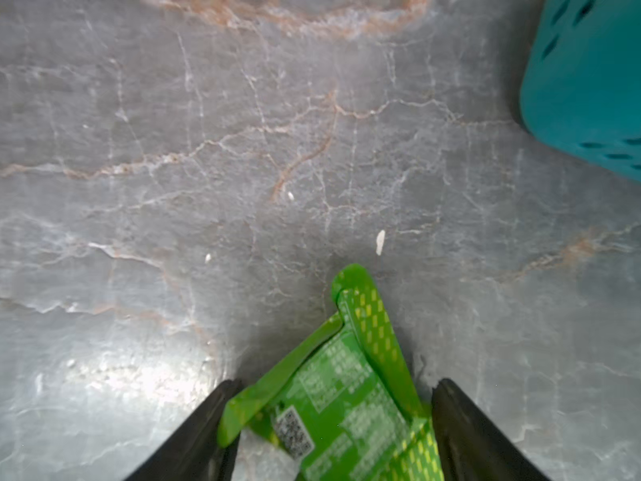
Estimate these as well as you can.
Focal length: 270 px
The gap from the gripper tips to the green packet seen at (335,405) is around 1.1 centimetres.
